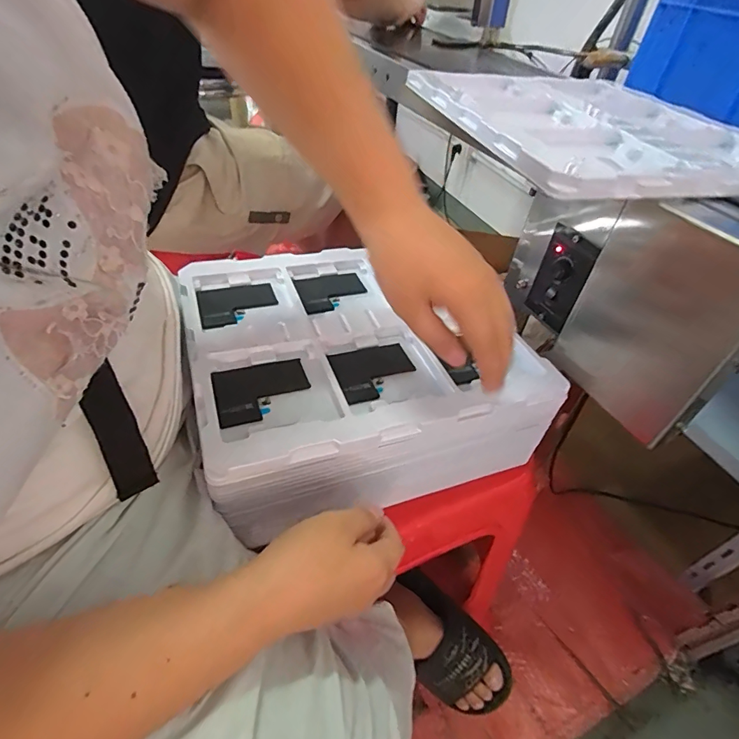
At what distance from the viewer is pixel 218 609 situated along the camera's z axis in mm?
226

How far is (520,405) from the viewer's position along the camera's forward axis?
38.3 centimetres

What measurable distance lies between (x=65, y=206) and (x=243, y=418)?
18.7 centimetres

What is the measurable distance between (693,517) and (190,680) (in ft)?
3.64

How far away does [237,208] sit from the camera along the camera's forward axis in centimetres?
73.5

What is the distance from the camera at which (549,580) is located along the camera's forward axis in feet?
2.77

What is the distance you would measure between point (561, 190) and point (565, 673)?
2.635ft

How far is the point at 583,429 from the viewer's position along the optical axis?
1157 millimetres

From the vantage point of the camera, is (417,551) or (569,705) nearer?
(417,551)

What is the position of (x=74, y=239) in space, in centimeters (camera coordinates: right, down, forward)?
(-13.6, -6.0, 20.1)

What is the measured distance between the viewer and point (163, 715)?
212 mm

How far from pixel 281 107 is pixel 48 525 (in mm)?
289

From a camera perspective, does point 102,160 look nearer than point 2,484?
No

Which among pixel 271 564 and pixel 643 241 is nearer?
pixel 271 564

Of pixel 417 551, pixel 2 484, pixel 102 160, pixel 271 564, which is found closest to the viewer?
pixel 2 484

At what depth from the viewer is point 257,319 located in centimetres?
43.4

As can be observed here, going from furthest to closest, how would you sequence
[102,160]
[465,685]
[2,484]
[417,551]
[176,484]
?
[465,685] → [417,551] → [176,484] → [102,160] → [2,484]

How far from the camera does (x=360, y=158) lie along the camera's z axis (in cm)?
26.8

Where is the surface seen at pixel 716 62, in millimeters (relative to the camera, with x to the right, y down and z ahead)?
(500, -443, 629)

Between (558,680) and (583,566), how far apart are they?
0.719 ft

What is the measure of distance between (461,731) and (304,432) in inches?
25.44

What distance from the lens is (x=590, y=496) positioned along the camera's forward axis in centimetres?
100.3

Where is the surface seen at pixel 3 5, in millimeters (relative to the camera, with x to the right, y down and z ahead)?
(-123, -122, 147)
